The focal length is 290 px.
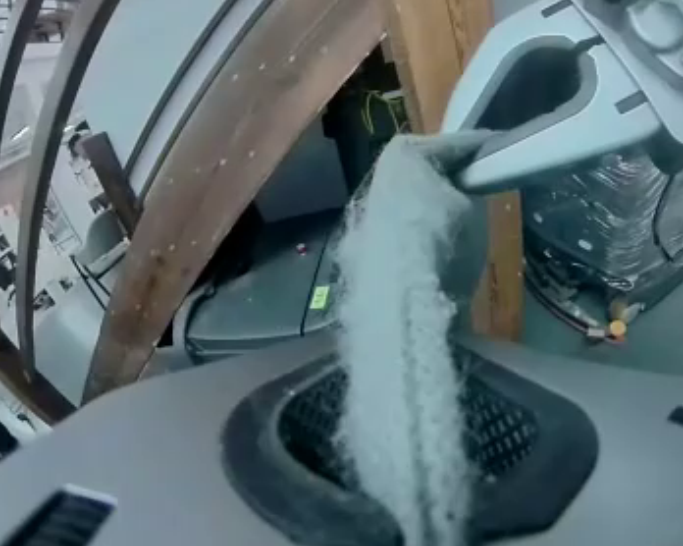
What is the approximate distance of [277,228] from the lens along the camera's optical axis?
1.019 metres

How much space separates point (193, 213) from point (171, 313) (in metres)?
0.373

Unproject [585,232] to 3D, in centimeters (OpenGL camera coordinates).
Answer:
(85.5, 9.1, -84.2)

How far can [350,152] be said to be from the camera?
107.3 centimetres

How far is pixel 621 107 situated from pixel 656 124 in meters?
0.017

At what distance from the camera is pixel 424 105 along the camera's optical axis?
1.233 feet

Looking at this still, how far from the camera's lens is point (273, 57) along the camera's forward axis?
46.3cm

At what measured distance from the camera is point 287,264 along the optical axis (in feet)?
2.763

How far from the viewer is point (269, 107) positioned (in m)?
0.522

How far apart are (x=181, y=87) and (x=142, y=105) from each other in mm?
360

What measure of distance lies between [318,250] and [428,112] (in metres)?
0.519

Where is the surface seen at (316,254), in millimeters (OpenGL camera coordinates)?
(-67, 49, -827)

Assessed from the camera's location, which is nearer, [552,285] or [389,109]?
[389,109]

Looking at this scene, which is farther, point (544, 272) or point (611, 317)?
point (544, 272)

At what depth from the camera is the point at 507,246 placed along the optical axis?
1.777 feet

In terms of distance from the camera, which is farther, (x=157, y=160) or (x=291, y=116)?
(x=157, y=160)

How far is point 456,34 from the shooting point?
30.5 cm

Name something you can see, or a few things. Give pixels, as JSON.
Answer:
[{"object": "dust bag", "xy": [405, 313]}]
